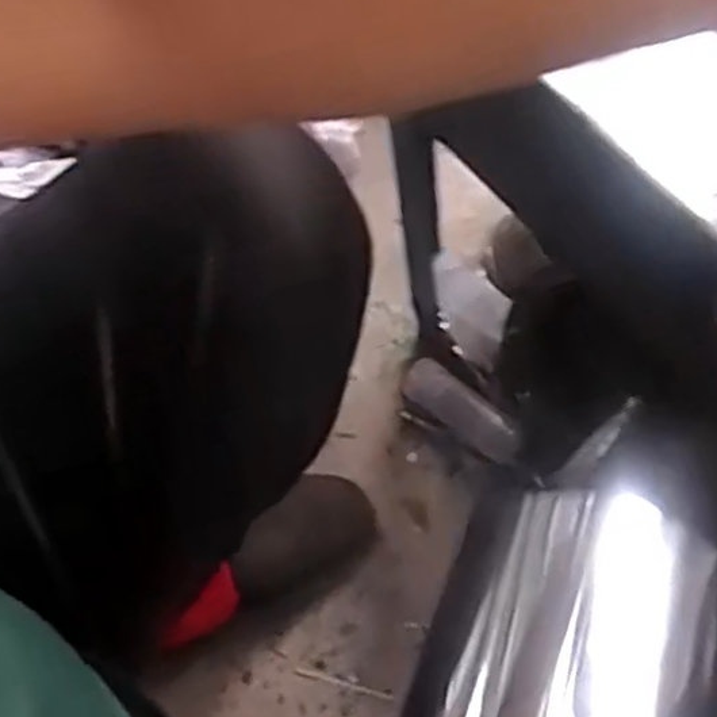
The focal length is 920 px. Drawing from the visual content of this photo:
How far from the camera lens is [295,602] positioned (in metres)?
0.83

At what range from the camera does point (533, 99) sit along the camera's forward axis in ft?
2.30

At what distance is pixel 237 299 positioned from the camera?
435mm

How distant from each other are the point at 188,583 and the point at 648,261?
479 millimetres

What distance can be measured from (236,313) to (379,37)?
0.20 m

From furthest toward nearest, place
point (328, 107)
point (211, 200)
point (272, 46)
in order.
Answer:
1. point (211, 200)
2. point (328, 107)
3. point (272, 46)

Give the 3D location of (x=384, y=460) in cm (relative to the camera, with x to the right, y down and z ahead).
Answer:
(2.7, 9.9, 89.0)

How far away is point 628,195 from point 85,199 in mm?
447

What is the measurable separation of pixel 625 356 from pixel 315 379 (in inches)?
16.85

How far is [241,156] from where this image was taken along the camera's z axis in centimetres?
44.3

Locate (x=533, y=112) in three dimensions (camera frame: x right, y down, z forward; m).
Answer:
(0.133, -0.179, 0.711)

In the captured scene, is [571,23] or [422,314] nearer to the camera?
[571,23]

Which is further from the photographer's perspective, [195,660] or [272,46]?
[195,660]

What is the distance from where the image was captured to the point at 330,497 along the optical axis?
822mm

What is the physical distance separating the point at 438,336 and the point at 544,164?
20.3 centimetres

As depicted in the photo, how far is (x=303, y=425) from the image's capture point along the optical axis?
47.6 centimetres

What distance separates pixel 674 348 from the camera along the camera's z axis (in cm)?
79.0

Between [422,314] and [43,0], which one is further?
[422,314]

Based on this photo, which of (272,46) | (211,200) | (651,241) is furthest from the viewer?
(651,241)

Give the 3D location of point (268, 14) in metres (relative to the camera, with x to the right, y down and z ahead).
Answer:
(-0.018, -0.077, 0.234)

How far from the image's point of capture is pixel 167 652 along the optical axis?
819 millimetres

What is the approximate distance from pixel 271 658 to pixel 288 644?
19 millimetres

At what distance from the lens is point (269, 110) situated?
0.892ft
